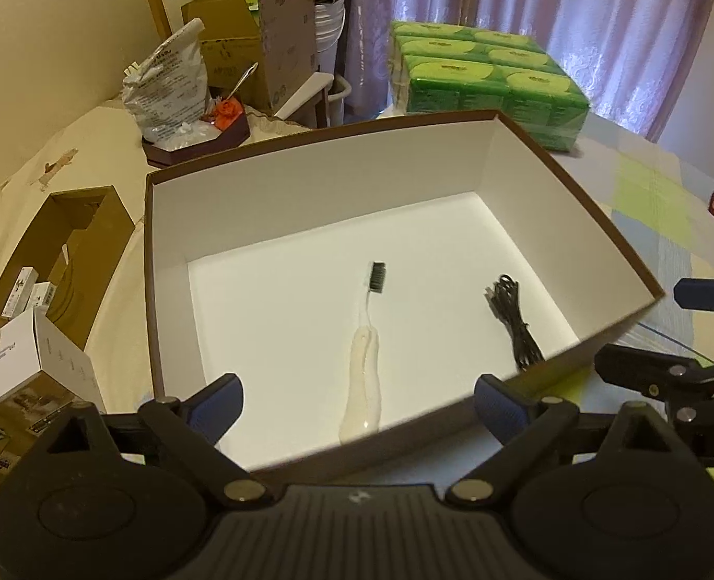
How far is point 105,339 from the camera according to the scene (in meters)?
0.618

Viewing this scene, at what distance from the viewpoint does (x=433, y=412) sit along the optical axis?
0.588 ft

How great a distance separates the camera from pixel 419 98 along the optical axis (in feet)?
1.416

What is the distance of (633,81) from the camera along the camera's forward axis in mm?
1061

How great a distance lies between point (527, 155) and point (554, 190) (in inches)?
1.86

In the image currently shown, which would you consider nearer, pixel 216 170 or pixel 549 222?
pixel 216 170

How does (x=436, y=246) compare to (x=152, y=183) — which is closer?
(x=152, y=183)

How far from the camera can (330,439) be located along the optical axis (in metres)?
0.281

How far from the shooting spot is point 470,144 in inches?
14.72

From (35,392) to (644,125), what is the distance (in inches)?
78.15

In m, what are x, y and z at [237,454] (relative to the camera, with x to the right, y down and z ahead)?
(-0.091, 0.126, 0.270)

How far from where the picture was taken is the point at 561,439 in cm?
7.7

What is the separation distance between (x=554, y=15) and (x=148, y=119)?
1.438 metres

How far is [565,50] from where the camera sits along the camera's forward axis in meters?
1.153

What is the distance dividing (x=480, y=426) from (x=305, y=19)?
132.2 centimetres

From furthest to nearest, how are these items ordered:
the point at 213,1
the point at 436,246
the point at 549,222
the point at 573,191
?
the point at 213,1 → the point at 436,246 → the point at 549,222 → the point at 573,191

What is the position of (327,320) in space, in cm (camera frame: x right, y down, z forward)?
(-2.6, 2.6, 34.0)

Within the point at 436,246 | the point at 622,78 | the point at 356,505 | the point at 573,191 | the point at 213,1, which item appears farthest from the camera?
the point at 622,78

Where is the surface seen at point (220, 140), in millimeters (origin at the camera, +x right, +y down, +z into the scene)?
(-343, -374, 884)

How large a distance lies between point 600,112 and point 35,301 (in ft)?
6.362

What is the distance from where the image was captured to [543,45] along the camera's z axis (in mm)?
1177

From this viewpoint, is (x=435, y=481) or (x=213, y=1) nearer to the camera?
(x=435, y=481)

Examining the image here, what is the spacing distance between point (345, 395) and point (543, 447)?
24.1cm
